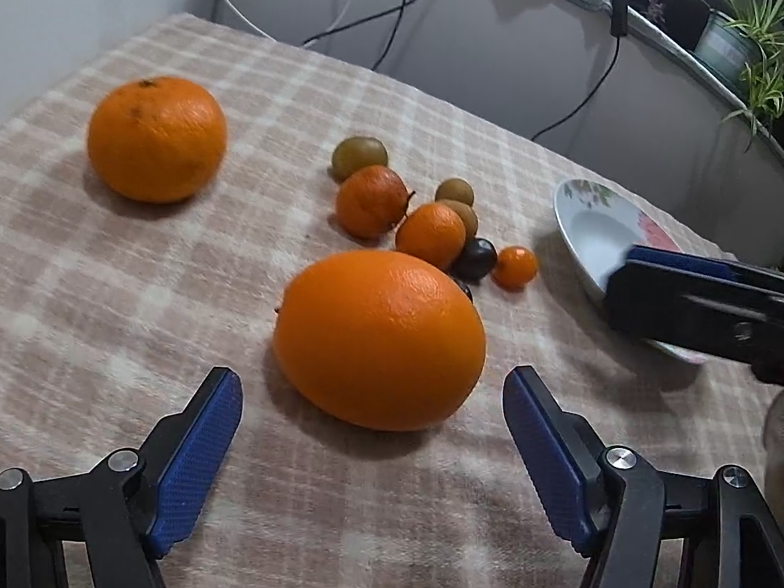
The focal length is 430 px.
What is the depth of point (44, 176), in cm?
17.6
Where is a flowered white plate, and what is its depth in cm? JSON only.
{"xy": [602, 225], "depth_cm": 32.7}
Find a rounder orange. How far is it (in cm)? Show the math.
Position in the image: (435, 234)
Endpoints: (404, 219), (463, 244)
Span in the image = √((463 - 404)² + (244 - 219)²) = 64 px
Real span ≈ 3.3 cm
Depth = focal length · real span / span in the image = 430 · 3.3 / 64 = 22.2 cm
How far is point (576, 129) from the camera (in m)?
0.569
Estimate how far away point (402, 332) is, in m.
0.128
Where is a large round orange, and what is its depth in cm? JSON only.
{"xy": [376, 335], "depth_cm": 12.7}
